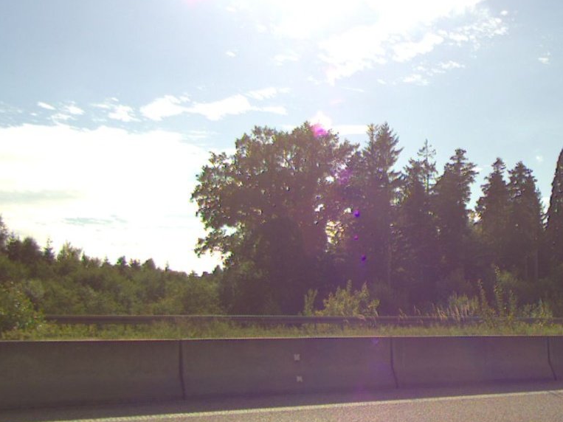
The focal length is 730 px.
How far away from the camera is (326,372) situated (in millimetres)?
11119

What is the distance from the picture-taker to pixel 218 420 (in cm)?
836

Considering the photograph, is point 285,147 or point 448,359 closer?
point 448,359

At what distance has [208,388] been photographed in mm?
10285

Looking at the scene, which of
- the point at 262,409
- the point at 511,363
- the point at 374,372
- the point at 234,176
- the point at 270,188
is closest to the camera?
the point at 262,409

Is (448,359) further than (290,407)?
Yes

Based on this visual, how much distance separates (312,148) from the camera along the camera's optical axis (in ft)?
258

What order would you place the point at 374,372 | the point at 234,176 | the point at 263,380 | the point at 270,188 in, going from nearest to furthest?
the point at 263,380, the point at 374,372, the point at 270,188, the point at 234,176

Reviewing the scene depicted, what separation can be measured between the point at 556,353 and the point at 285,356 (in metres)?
5.67

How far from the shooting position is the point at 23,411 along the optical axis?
873 cm

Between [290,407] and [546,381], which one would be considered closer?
[290,407]

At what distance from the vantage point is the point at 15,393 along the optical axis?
30.6 feet

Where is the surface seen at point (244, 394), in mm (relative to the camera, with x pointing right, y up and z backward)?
(-525, -2496, -10257)

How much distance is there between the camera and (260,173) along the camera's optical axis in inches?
2917

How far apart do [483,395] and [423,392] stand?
91 cm

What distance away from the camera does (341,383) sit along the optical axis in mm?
11142

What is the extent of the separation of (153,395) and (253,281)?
65235mm

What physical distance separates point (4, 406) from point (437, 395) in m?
5.72

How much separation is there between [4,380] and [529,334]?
29.0 feet

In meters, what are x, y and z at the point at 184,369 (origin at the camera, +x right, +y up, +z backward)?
(-1.37, -2.17, -10.39)

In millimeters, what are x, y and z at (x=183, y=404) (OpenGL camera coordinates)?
(-1242, -2364, -9254)

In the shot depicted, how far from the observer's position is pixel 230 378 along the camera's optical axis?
10496 millimetres

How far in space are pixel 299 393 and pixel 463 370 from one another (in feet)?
11.3
